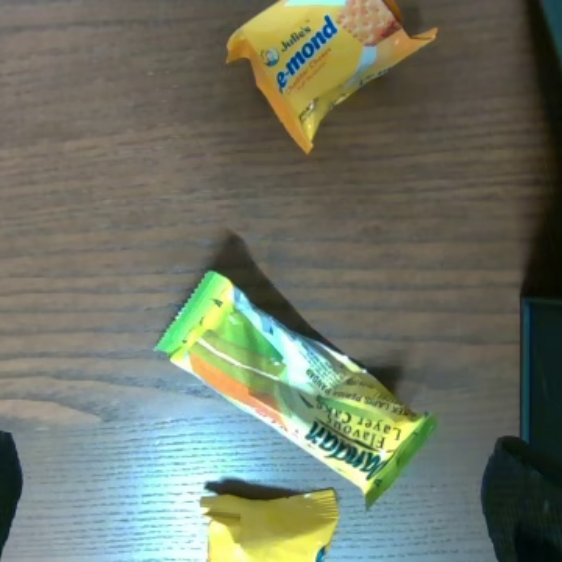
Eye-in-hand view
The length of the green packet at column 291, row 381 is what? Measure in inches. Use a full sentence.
Physically, the green packet at column 291, row 381 is about 4.6 in in length.

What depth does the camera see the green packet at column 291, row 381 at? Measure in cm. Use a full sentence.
In this image, the depth of the green packet at column 291, row 381 is roughly 22.4 cm.

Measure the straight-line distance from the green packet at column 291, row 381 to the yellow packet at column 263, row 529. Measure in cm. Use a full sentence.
As the crow flies, the green packet at column 291, row 381 to the yellow packet at column 263, row 529 is 6.9 cm.

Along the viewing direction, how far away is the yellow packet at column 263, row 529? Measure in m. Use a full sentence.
Relative to the camera, the yellow packet at column 263, row 529 sits at a depth of 0.228 m.

